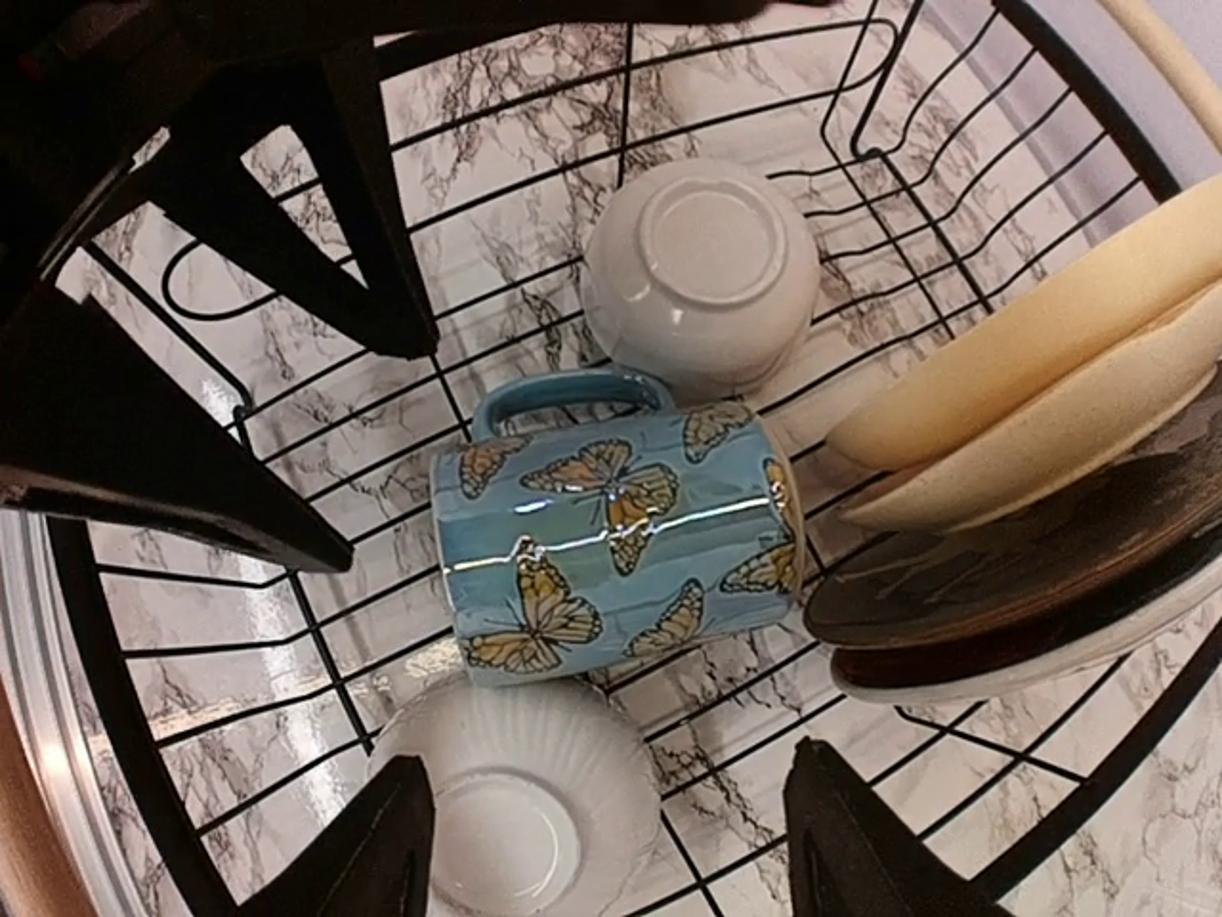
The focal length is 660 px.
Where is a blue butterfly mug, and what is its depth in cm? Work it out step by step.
Location: (604, 543)
Endpoints: (439, 550), (791, 473)
Apparent size = √((791 − 439)² + (550 − 473)²) = 360 px
Real size ≈ 11.1 cm
Depth = focal length × real size / apparent size = 660 × 11.1 / 360 = 20.4 cm
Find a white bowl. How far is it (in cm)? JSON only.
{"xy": [701, 256], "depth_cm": 24.9}
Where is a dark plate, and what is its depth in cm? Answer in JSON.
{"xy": [913, 591], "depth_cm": 18.7}
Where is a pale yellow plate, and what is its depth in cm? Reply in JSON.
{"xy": [1131, 390], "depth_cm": 13.1}
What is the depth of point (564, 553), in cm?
19.0
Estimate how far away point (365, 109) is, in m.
0.098
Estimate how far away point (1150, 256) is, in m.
0.120
